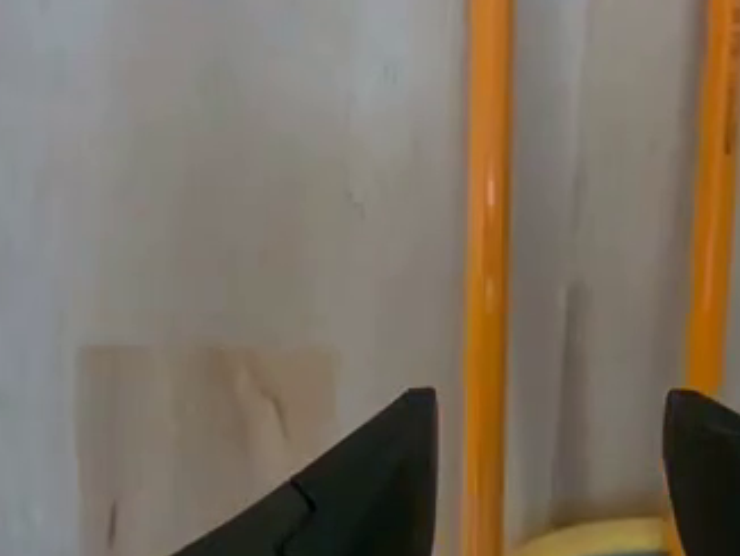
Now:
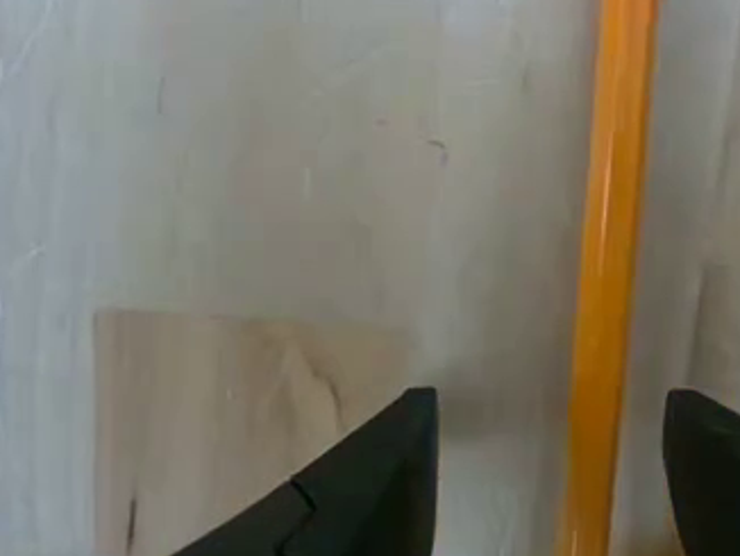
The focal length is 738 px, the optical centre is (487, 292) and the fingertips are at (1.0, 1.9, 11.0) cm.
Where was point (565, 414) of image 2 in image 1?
[461, 412]
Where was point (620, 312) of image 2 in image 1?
[499, 322]
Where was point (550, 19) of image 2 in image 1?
[433, 99]
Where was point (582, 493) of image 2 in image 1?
[479, 479]
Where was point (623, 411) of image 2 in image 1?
[506, 406]
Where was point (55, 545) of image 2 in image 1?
[46, 547]
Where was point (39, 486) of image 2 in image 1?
[32, 498]
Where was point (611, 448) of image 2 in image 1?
[499, 439]
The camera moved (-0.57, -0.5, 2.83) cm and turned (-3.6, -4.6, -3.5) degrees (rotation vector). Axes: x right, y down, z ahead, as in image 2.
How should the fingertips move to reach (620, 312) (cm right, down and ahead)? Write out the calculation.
Match in image 1: (499, 322)
Lens distortion: small
Without the rotation = (499, 322) rotated by (3.6, 4.6, 3.5) degrees = (558, 278)
Parallax in x = 558 - 620 = -62 px
Pixels from centre = 558 - 487 = 71 px
Depth = (focal length * move right - pixels from centre * move ahead) / parallax = (738 * (-0.57) - 71 * 2.83) / (-62) = (-420.66 - 200.93) / (-62) = -621.59 / (-62) = 10.0 cm
Right of the camera = (x - centre x) * depth / focal length = (620 - 487) * 10.0 / 738 = 1.8 cm
Down from the camera = (y - centre y) * depth / focal length = (312 - 292) * 10.0 / 738 = 0.3 cm
From the fingertips = (right, down, depth) - fingertips = (1.8, 0.3, 10.0) - (1.0, 1.9, 11.0) = (0.8, -1.6, -1.0) cm
Between the fingers? no
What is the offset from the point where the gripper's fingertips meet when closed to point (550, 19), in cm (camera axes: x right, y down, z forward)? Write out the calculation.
Match in image 1: (433, 99)
Lens distortion: small
Without the rotation = (433, 99) rotated by (3.6, 4.6, 3.5) degrees = (505, 48)
Parallax in x = 505 - 550 = -45 px
Pixels from centre = 505 - 487 = 18 px
Depth = (focal length * move right - pixels from centre * move ahead) / parallax = (738 * (-0.57) - 18 * 2.83) / (-45) = (-420.66 - 50.94) / (-45) = -471.6 / (-45) = 10.5 cm
Right of the camera = (x - centre x) * depth / focal length = (550 - 487) * 10.5 / 738 = 0.9 cm
Down from the camera = (y - centre y) * depth / focal length = (19 - 292) * 10.5 / 738 = -3.9 cm
From the fingertips = (right, down, depth) - fingertips = (0.9, -3.9, 10.5) - (1.0, 1.9, 11.0) = (-0.1, -5.8, -0.5) cm
Between the fingers? no
